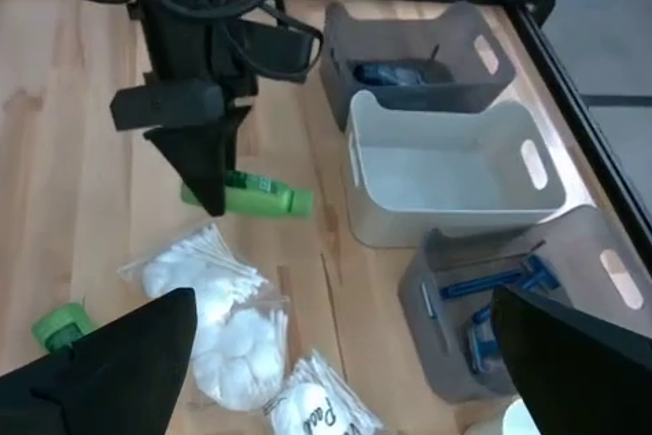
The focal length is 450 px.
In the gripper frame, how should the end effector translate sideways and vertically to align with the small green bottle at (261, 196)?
The in-plane displacement from the gripper axis to the small green bottle at (261, 196) amounts to 4.8 centimetres left and 3.4 centimetres down.
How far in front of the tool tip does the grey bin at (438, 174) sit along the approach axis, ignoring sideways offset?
39.6 centimetres ahead.
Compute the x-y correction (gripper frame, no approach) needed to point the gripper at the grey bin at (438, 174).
To line the gripper up with the grey bin at (438, 174) in its own frame, it should move 13.0 centimetres right and 5.6 centimetres down.
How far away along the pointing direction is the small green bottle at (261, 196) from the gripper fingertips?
Roughly 22.6 centimetres ahead of the tips.
